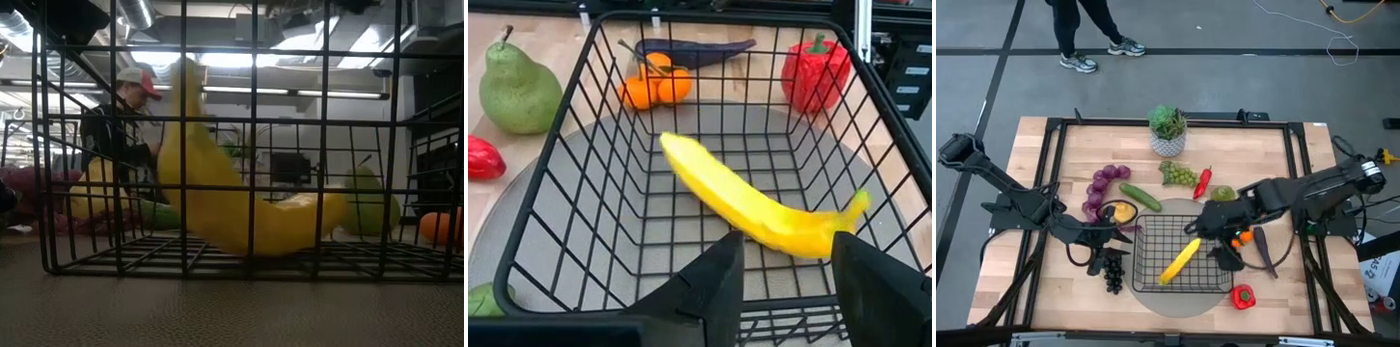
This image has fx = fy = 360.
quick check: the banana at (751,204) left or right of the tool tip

From what I can see, left.

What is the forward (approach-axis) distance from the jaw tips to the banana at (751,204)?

That'd be 18.3 cm.

